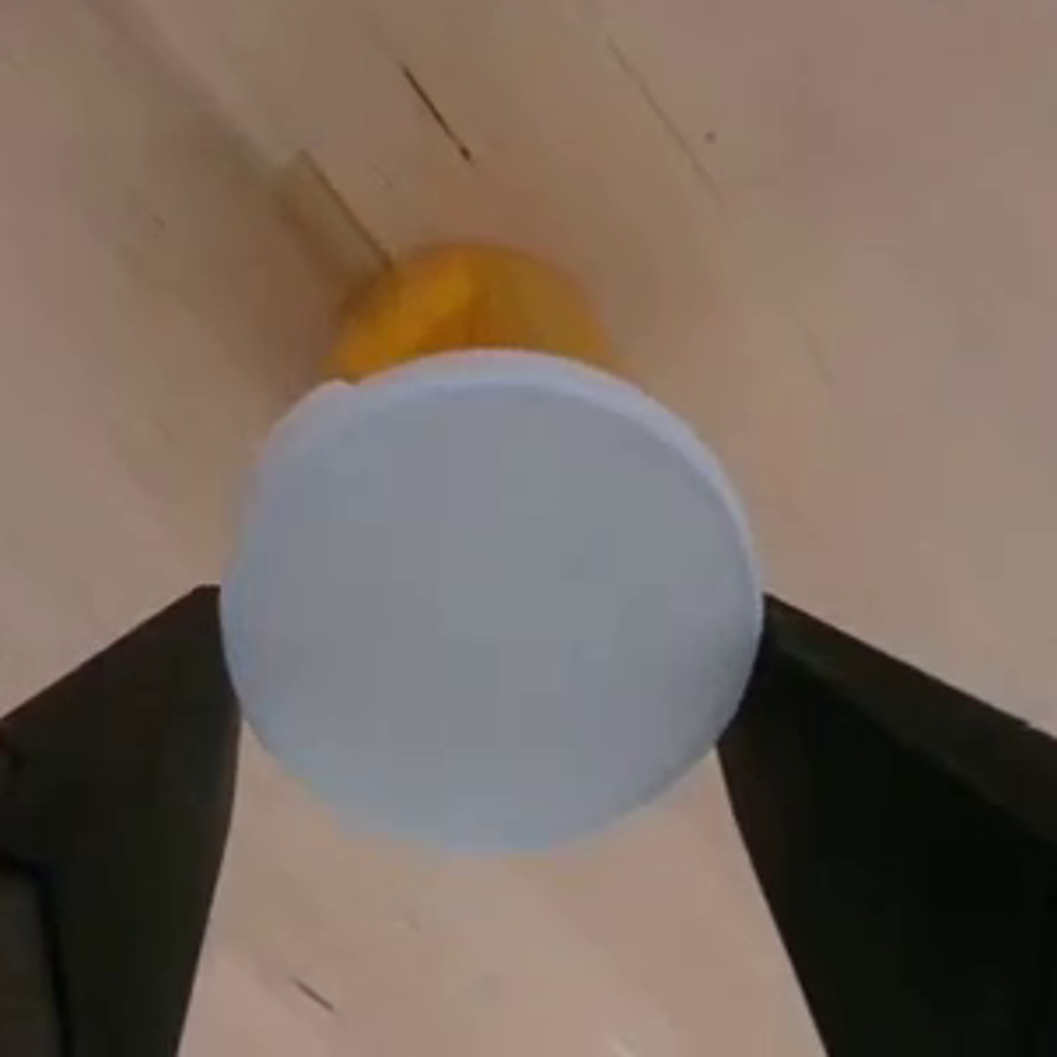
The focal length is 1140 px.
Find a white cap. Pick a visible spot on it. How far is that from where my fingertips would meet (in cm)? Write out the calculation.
Where the fingertips would meet: pixel (485, 631), depth: about 10.9 cm
White cap: pixel (495, 600), depth: about 9.0 cm
Forward = object depth - fingertip depth = 9.0 - 10.9 = -1.9 cm
Right of the fingertips: about -0.1 cm
Down from the fingertips: about -0.6 cm
Total distance = sqrt(forward^2 + right^2 + down^2) = sqrt((-1.9)^2 + (-0.1)^2 + (-0.6)^2) = 2.0 cm
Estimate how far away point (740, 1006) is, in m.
0.193
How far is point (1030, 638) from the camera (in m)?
0.165
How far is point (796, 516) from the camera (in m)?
0.160
